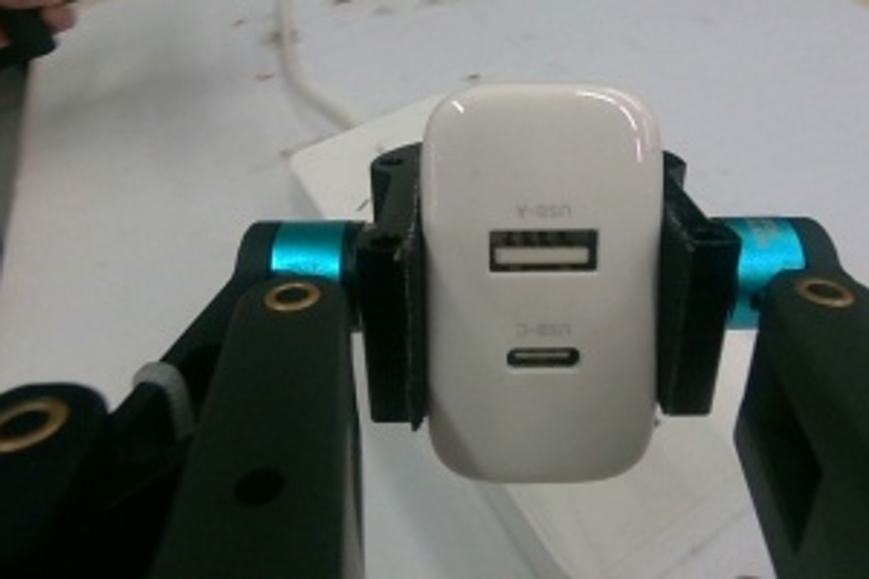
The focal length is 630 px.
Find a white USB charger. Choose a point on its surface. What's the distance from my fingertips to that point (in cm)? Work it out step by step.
Where the fingertips would meet: pixel (521, 267), depth: about 11.2 cm
White USB charger: pixel (537, 276), depth: about 9.4 cm
Forward = object depth - fingertip depth = 9.4 - 11.2 = -1.8 cm
Right of the fingertips: about 0.1 cm
Down from the fingertips: about 0.0 cm
Straight-line distance = sqrt(forward^2 + right^2 + down^2) = sqrt((-1.8)^2 + 0.1^2 + 0.0^2) = 1.8 cm
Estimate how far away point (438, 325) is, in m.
0.095
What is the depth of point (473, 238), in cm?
9.4
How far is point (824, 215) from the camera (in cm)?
26.4
